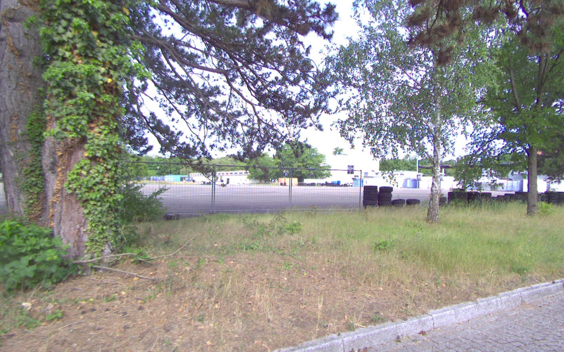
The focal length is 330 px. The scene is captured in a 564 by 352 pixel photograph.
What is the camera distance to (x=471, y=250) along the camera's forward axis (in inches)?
226

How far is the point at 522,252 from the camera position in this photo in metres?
6.05

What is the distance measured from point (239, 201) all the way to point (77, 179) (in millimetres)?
16677

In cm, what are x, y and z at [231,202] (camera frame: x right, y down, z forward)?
(-303, 151, 1971)

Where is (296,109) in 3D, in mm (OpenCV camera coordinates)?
(475, -2139, 11234)

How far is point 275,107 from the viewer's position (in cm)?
1152

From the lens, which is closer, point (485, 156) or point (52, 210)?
point (52, 210)

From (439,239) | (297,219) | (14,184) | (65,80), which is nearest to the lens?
(65,80)

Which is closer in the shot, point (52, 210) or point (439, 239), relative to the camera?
point (52, 210)

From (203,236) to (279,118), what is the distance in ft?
18.3

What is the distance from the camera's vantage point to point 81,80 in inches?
142

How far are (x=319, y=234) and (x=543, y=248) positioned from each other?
177 inches

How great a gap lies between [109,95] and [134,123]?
333 inches

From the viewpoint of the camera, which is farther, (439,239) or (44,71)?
(439,239)

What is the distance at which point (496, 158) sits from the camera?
46.7 feet

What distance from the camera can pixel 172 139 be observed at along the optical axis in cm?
1083

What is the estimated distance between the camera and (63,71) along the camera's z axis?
3.58 metres

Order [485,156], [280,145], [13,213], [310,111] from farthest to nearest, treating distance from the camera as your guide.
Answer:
[485,156]
[280,145]
[310,111]
[13,213]

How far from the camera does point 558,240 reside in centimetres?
767

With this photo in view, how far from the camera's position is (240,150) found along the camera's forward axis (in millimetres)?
10293

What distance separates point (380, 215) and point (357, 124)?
3.02 metres

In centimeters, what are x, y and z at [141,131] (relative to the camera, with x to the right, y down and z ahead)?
(-527, -160, 1252)

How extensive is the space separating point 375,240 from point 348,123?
5651 millimetres
